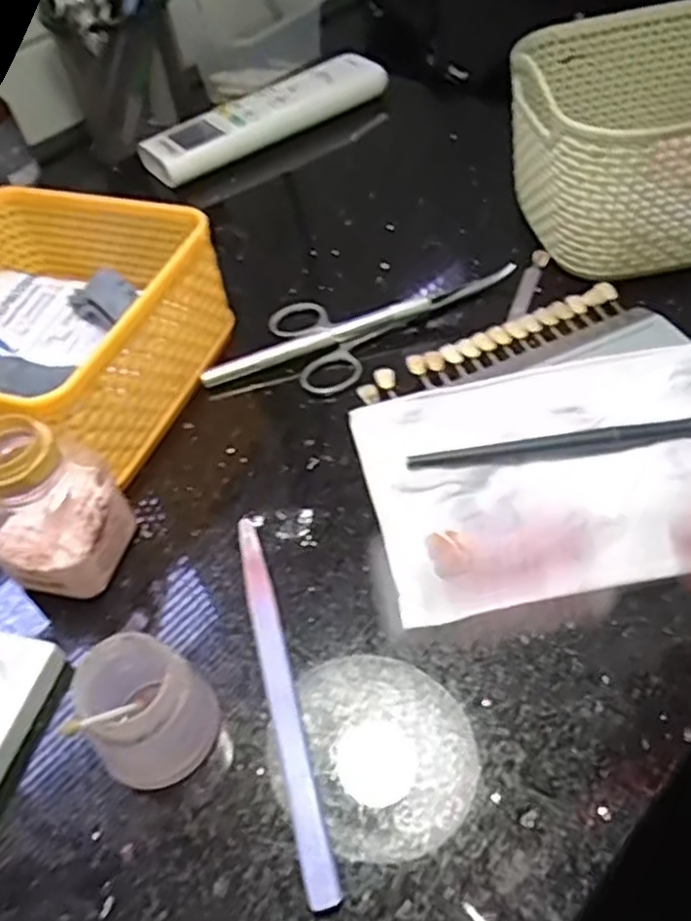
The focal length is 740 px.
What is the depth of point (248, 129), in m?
0.490
